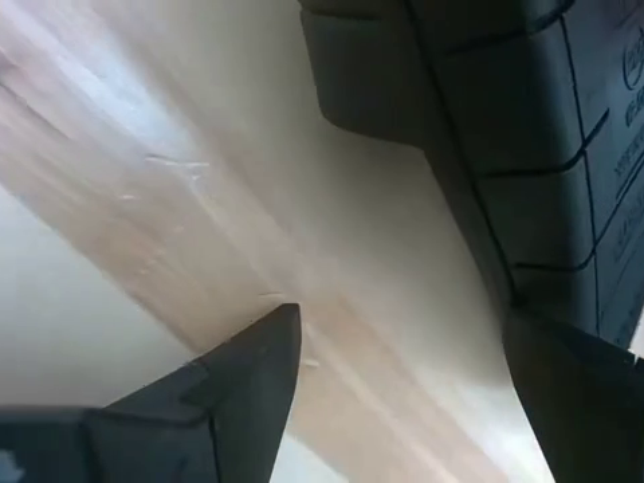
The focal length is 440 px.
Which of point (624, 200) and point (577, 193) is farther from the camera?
point (624, 200)

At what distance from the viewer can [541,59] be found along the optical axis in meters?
0.066

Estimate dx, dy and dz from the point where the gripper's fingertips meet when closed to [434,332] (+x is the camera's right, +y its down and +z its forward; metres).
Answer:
(0.013, 0.008, 0.019)

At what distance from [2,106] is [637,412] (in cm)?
11.0

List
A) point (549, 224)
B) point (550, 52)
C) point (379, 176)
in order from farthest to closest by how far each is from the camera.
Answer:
point (379, 176)
point (549, 224)
point (550, 52)

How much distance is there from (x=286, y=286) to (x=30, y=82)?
6.1 cm

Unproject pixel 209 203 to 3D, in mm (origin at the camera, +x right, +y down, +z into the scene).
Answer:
(-23, -8, 93)

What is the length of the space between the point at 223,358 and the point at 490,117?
64 mm

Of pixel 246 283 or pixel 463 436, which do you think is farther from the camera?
pixel 463 436

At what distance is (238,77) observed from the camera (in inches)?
3.82

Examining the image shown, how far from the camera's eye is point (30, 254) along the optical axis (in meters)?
0.078

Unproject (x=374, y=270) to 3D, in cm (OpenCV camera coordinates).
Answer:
(1.4, 0.8, 11.6)

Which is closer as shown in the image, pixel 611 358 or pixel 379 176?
pixel 611 358

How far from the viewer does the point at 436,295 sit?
0.419 feet

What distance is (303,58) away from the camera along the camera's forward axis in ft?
0.346

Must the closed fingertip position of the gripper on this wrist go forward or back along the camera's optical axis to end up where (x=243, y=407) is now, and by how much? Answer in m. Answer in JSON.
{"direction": "back", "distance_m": 0.037}

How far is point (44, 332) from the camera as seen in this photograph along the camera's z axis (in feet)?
0.258

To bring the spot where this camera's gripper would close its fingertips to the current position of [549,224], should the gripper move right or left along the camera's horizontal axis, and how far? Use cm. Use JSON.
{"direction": "right", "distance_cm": 2.8}

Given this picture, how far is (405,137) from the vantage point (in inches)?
3.70

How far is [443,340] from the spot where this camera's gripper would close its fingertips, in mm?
29

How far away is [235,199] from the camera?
0.316ft

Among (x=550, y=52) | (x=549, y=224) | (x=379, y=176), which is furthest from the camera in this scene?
(x=379, y=176)

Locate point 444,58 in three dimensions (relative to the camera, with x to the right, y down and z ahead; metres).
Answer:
(0.022, -0.032, 0.075)

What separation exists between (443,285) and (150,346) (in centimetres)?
8.2

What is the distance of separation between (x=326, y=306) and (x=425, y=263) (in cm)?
3.6

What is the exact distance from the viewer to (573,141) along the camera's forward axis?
75mm
